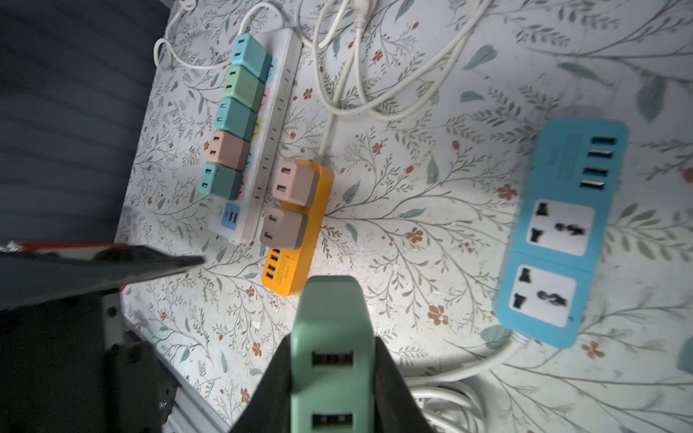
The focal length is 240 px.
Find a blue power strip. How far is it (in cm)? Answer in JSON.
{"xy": [581, 148], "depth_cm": 18.4}
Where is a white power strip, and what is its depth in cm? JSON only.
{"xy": [236, 220], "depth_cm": 35.5}
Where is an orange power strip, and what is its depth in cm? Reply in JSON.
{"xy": [290, 262], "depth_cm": 29.9}
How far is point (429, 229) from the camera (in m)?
0.256
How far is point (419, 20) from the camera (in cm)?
29.2
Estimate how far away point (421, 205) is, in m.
0.263
